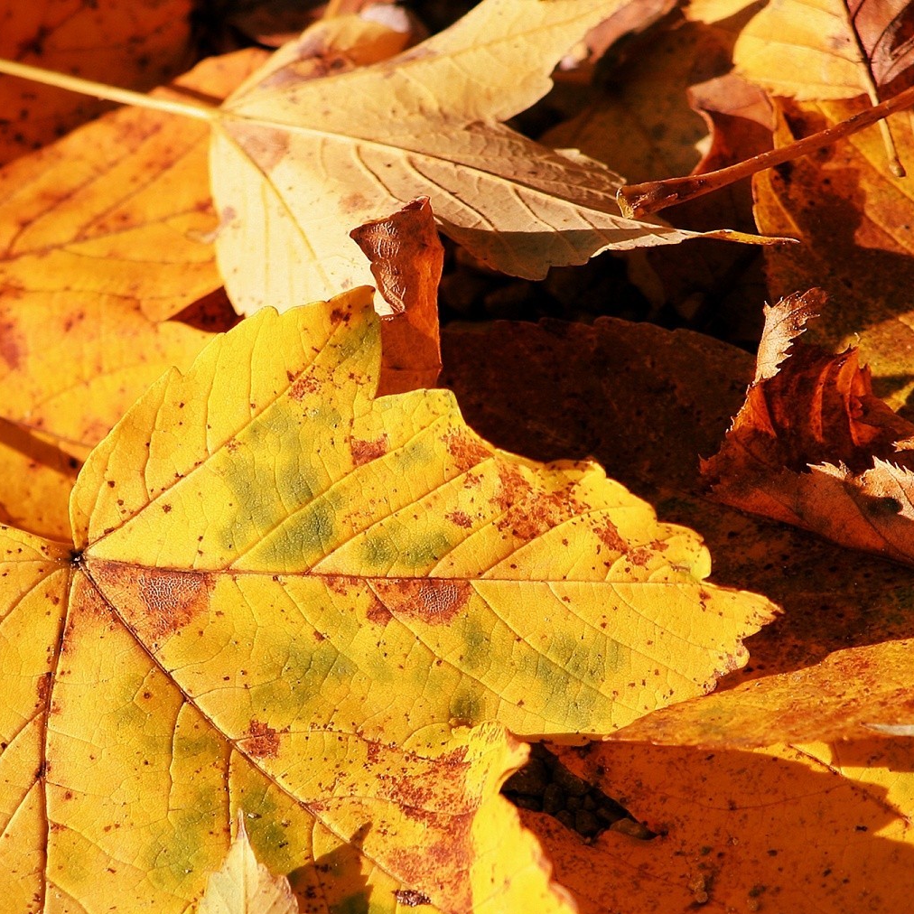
- measured depth of the yellow maple leaf at (252, 699): 17.2 cm
- viewer distance to the point at (711, 134): 21.0 cm
- estimated depth of the orange-brown leaf fragment at (406, 293): 17.5 cm
